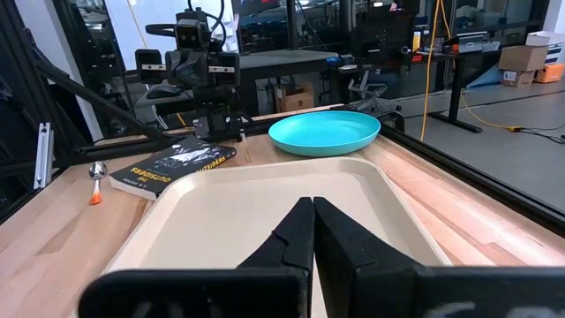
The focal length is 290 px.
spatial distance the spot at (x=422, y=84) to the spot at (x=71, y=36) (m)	4.22
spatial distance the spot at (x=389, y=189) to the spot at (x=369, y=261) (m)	0.36
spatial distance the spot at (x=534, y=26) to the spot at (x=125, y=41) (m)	5.85
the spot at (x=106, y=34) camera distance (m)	3.13
